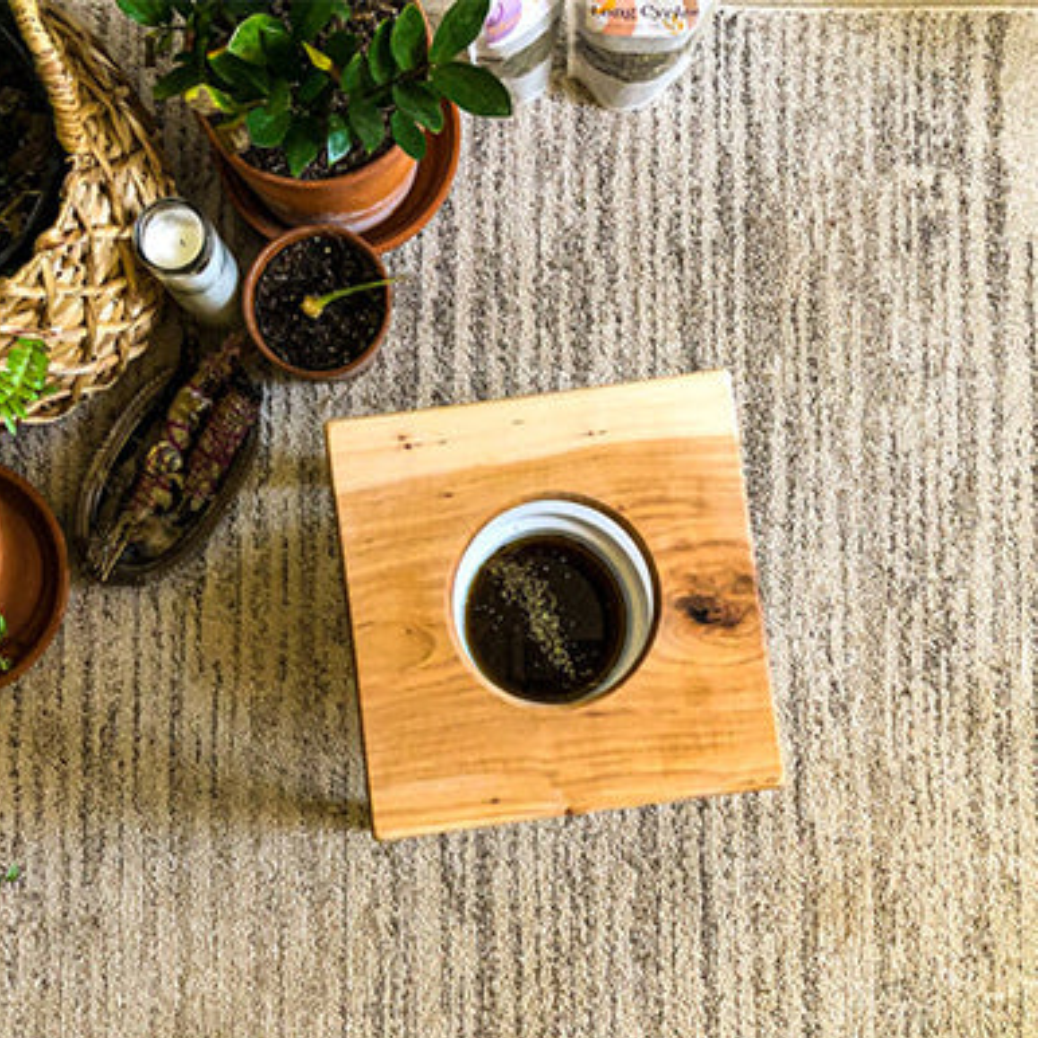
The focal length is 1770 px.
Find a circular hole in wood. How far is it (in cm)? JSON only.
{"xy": [555, 603], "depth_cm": 134.4}
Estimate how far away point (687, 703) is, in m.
1.277
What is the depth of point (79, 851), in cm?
149.6
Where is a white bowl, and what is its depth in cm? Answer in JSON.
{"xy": [592, 541], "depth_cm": 132.8}
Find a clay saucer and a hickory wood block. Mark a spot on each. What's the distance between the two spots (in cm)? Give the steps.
Clay saucer: at (38, 614), depth ≈ 144.9 cm
Hickory wood block: at (426, 660), depth ≈ 127.4 cm
Gap in the image plane ≈ 32.1 cm
Depth gap = 144.9 - 127.4 = 17.5 cm
Straight-line distance = √(gap in the image plane² + depth gap²) = √(32.1² + 17.5²) = 36.6 cm
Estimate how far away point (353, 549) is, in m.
1.280
